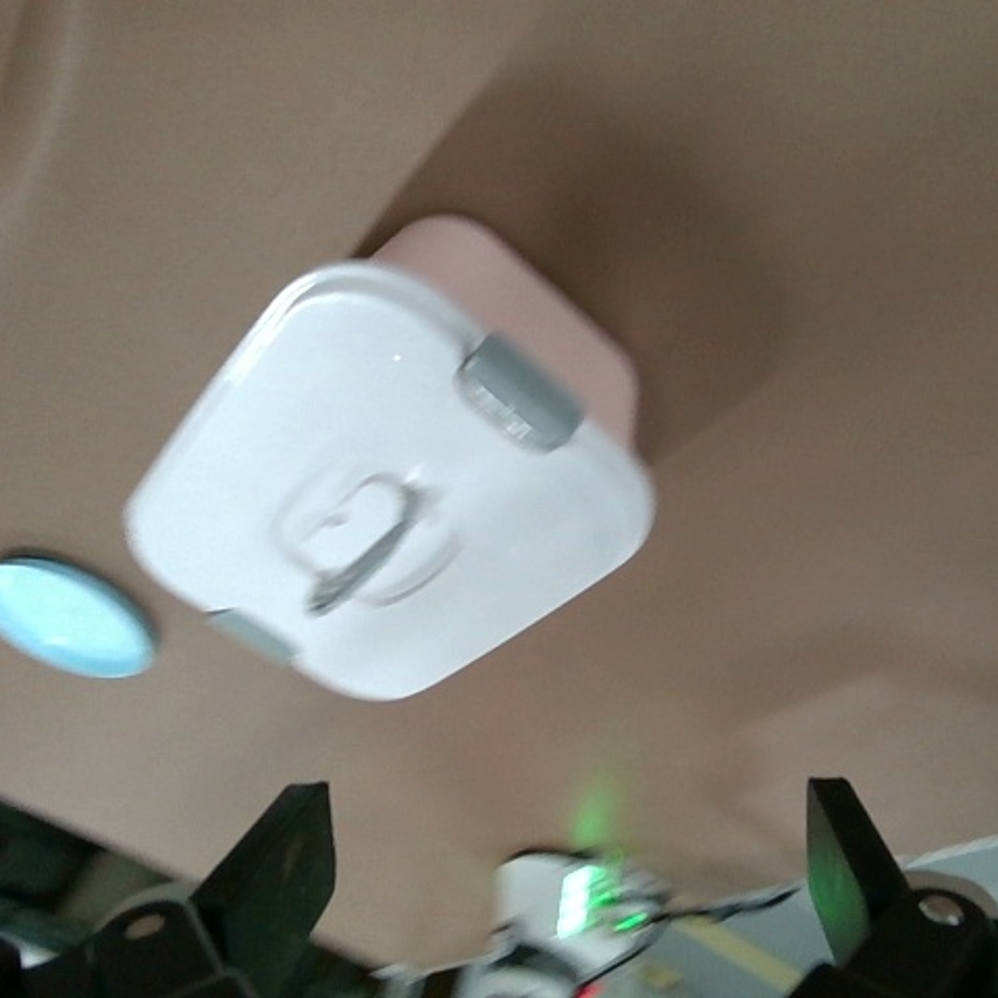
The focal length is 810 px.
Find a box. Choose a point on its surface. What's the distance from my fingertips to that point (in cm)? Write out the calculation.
Where the fingertips would meet: at (568, 795), depth: about 16.4 cm
Box: at (402, 479), depth: about 46.0 cm
Ahead = object depth - fingertip depth = 46.0 - 16.4 = 29.6 cm
Right of the fingertips: about -11.5 cm
Down from the fingertips: about -7.3 cm
Total distance = sqrt(ahead^2 + right^2 + down^2) = sqrt(29.6^2 + (-11.5)^2 + (-7.3)^2) = 32.6 cm
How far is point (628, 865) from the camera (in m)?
1.09
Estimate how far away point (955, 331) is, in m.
0.51
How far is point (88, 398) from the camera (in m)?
0.66
